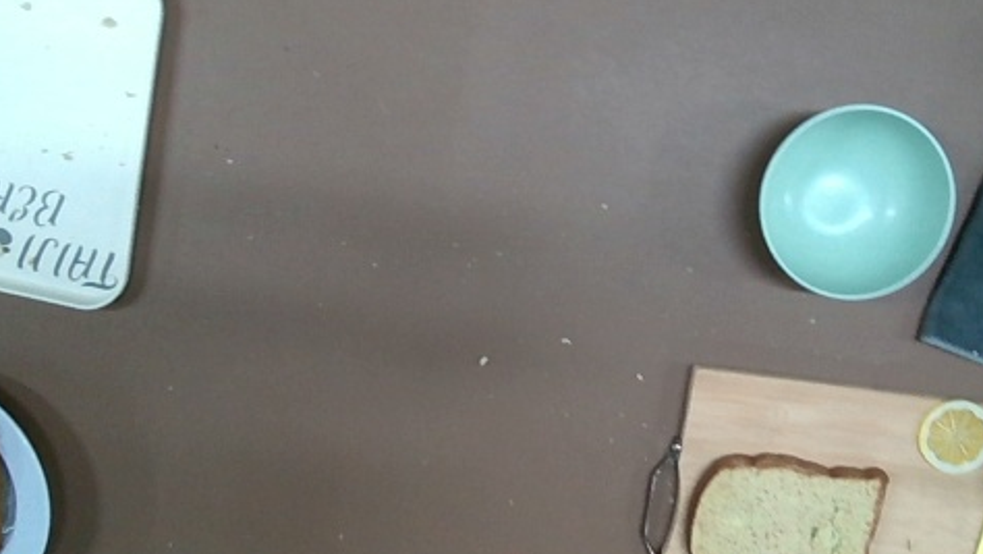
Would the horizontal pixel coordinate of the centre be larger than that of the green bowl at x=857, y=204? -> no
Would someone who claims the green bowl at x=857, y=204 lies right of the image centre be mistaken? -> no
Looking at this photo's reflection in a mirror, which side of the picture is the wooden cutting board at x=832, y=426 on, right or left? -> left
